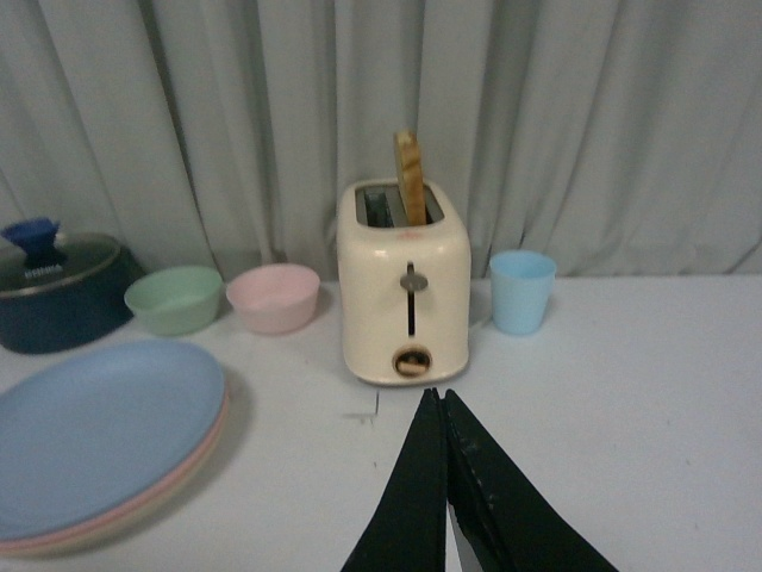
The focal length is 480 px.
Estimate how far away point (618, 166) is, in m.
0.596
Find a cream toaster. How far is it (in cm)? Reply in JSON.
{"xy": [403, 273], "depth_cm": 42.9}
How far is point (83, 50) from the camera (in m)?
0.517
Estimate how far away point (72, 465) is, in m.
0.414
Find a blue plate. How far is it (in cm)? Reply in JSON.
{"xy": [93, 428], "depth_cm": 45.1}
